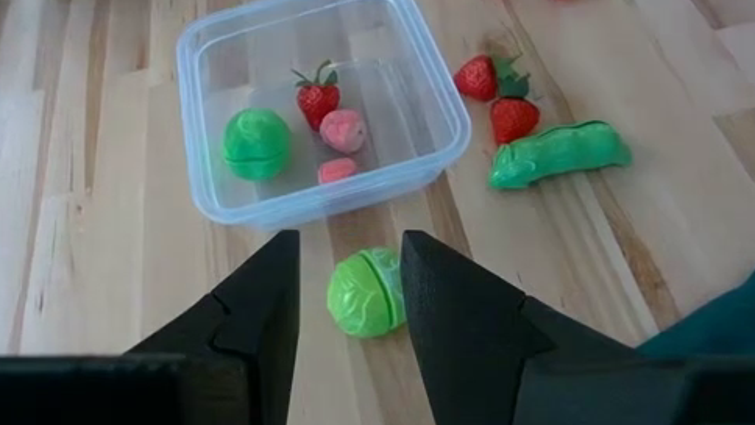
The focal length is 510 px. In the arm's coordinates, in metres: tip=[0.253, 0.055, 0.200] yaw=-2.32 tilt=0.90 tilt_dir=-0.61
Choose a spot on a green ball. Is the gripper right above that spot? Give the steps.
Green ball: at (256, 142)
Where the gripper would land: (401, 392)
Gap right in the picture ~ -0.084 m
Gap up in the picture ~ 0.154 m
Picture right, in the arm's axes = (cos(yaw), sin(yaw)) = (cos(-2.32), sin(-2.32)) = (-0.681, -0.732)
Picture up, in the arm's axes = (-sin(yaw), cos(yaw)) = (0.732, -0.681)
Move = gap right * picture right + gap up * picture up = -0.084 * (-0.681, -0.732) + 0.154 * (0.732, -0.681) = (0.170, -0.043) m
Target = tip + move = (0.253, 0.055) + (0.170, -0.043) = (0.423, 0.012) m
Distance to move = sqrt(0.170**2 + (-0.043)**2) = 0.175 m
Lined up (within 0.02 m)? 0.175 >= 0.02, so no
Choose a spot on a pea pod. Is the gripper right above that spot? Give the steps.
Pea pod: at (557, 152)
Where the gripper would land: (401, 392)
Gap right in the picture ~ 0.112 m
Gap up in the picture ~ 0.135 m
Picture right, in the arm's axes = (cos(yaw), sin(yaw)) = (cos(-2.32), sin(-2.32)) = (-0.681, -0.732)
Picture up, in the arm's axes = (-sin(yaw), cos(yaw)) = (0.732, -0.681)
Move = gap right * picture right + gap up * picture up = 0.112 * (-0.681, -0.732) + 0.135 * (0.732, -0.681) = (0.023, -0.174) m
Target = tip + move = (0.253, 0.055) + (0.023, -0.174) = (0.276, -0.119) m
Distance to move = sqrt(0.023**2 + (-0.174)**2) = 0.176 m
Lined up (within 0.02 m)? 0.176 >= 0.02, so no
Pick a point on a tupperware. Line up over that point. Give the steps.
Tupperware: at (297, 2)
Where the gripper would land: (401, 392)
Gap right in the picture ~ -0.051 m
Gap up in the picture ~ 0.262 m
Picture right, in the arm's axes = (cos(yaw), sin(yaw)) = (cos(-2.32), sin(-2.32)) = (-0.681, -0.732)
Picture up, in the arm's axes = (-sin(yaw), cos(yaw)) = (0.732, -0.681)
Move = gap right * picture right + gap up * picture up = -0.051 * (-0.681, -0.732) + 0.262 * (0.732, -0.681) = (0.227, -0.141) m
Target = tip + move = (0.253, 0.055) + (0.227, -0.141) = (0.480, -0.086) m
Distance to move = sqrt(0.227**2 + (-0.141)**2) = 0.267 m
Already lined up (within 0.02 m)? 0.267 >= 0.02, so no
